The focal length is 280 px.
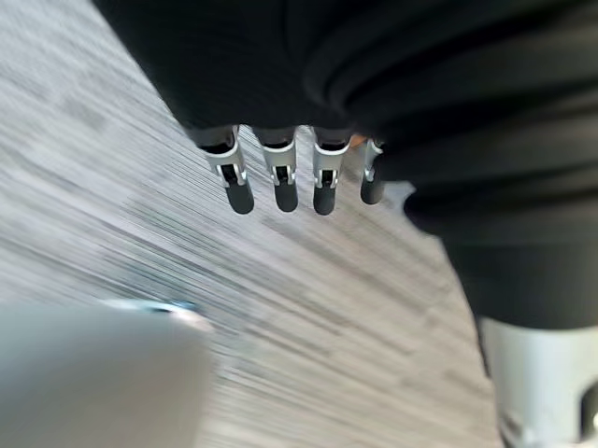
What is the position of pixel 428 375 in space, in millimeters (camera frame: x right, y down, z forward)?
(357, 420, 833)

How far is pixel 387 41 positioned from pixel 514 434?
0.336 feet

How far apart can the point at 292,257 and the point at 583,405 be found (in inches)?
23.82

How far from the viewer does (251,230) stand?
0.627 metres

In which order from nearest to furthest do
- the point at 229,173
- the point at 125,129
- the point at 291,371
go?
the point at 229,173 → the point at 125,129 → the point at 291,371

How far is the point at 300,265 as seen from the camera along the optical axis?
2.203 feet

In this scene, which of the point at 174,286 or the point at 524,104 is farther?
the point at 174,286

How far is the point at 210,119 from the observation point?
85mm

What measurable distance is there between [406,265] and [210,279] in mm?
484

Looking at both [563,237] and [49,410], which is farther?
[49,410]

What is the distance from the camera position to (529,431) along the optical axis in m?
0.073

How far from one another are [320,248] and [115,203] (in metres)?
0.434

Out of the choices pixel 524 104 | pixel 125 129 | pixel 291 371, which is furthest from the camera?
pixel 291 371

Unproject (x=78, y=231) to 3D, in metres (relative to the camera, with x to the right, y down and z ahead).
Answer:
(-0.448, -0.003, 0.557)

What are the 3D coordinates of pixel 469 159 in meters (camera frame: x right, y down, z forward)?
(0.030, -0.014, 0.053)

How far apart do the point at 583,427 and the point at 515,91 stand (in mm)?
80

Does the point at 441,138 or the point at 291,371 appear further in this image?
the point at 291,371

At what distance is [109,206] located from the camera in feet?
1.829

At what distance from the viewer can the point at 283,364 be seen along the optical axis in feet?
2.405

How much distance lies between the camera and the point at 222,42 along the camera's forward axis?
60mm

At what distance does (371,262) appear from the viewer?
707mm

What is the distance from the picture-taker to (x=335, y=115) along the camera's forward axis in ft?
0.251
